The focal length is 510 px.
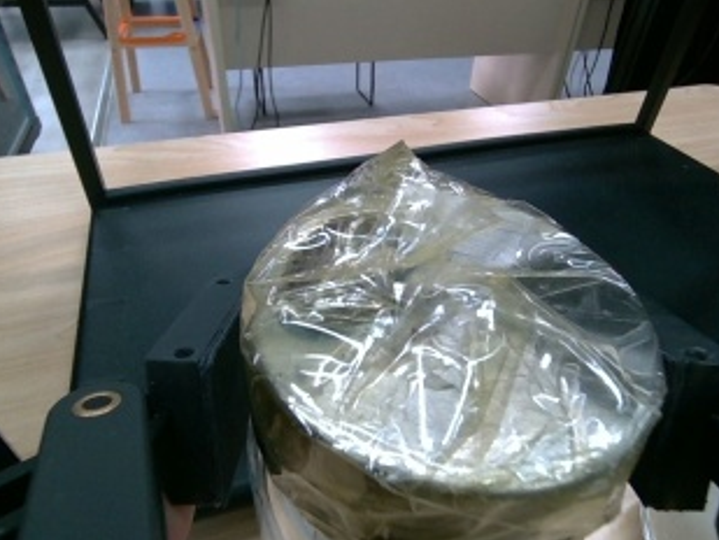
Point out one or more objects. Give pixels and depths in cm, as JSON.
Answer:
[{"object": "black two-tier rack", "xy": [164, 240], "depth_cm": 25.7}, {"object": "orange stool", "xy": [154, 38], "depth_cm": 178.0}]

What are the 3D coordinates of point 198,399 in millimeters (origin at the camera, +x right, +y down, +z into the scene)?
(-22, 18, 69)

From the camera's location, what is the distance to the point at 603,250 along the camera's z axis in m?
0.27

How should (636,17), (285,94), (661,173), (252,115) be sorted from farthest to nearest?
(285,94), (252,115), (636,17), (661,173)

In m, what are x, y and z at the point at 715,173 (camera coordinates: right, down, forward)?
(0.240, -0.065, 0.334)

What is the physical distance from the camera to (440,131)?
1.320ft

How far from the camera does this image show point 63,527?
0.05 m

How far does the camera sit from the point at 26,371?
20.9 centimetres

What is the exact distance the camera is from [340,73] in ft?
7.97

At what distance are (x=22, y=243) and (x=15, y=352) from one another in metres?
0.09

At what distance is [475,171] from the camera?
0.32m

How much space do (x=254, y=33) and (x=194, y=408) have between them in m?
1.51

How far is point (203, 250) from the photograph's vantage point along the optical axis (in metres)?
0.25

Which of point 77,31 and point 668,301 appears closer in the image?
point 668,301

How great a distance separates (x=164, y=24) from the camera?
6.110 ft

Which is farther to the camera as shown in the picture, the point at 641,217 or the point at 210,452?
the point at 641,217

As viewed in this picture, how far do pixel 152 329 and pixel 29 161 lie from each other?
21.4cm

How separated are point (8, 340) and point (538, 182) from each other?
295mm
